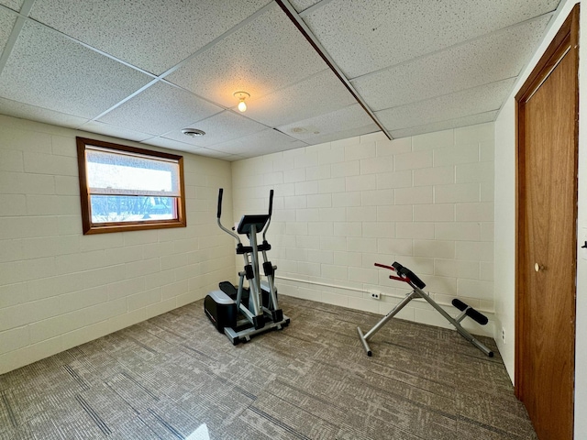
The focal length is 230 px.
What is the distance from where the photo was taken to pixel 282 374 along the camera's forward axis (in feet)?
6.11

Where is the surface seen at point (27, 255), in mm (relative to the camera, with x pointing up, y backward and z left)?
(-317, -2068, 2390)

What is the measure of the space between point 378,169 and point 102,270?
334 centimetres

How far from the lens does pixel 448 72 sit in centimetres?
142

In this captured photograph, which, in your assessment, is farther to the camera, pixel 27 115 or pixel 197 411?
pixel 27 115

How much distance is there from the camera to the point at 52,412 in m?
1.54

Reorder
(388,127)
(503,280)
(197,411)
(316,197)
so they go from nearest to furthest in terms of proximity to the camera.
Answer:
(197,411) → (503,280) → (388,127) → (316,197)

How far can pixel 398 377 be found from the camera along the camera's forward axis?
1784mm

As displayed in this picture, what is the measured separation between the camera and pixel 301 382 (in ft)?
5.78

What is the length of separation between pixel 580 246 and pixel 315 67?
1.47 meters

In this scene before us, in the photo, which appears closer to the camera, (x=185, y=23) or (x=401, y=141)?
(x=185, y=23)

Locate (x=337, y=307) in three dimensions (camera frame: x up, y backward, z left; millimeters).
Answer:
(-1166, -3070, -592)

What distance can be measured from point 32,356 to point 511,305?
4.00 meters

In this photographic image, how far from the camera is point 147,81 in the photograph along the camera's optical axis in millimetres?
1500

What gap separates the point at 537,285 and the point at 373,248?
5.17 ft

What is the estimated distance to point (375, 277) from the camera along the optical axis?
284cm

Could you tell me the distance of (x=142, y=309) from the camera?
2.85m

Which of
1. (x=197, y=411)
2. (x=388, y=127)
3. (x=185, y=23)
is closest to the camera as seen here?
(x=185, y=23)

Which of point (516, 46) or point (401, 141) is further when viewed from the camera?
point (401, 141)

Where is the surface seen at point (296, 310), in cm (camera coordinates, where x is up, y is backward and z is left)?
(-120, -306, -4)

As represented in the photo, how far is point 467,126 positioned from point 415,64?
1396mm

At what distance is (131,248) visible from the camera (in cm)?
278

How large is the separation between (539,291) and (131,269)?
12.0 feet
